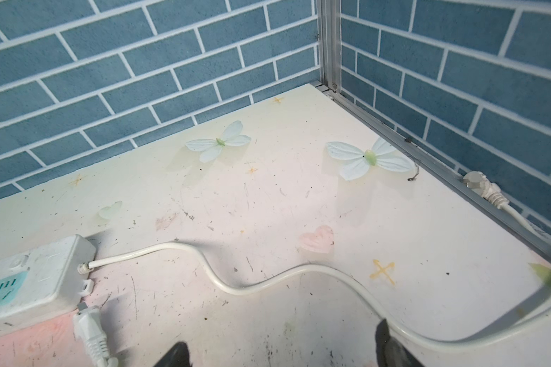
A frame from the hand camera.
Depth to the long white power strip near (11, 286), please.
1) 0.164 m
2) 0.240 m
2
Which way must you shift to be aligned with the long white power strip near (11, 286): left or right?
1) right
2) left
2
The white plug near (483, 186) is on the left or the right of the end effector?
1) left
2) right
2
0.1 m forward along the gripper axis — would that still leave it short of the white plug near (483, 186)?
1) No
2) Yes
2
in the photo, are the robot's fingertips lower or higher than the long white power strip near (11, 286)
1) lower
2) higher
1
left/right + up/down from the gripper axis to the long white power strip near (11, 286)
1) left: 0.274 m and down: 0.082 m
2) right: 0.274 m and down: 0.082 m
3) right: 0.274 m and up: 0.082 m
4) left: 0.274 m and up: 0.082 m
1
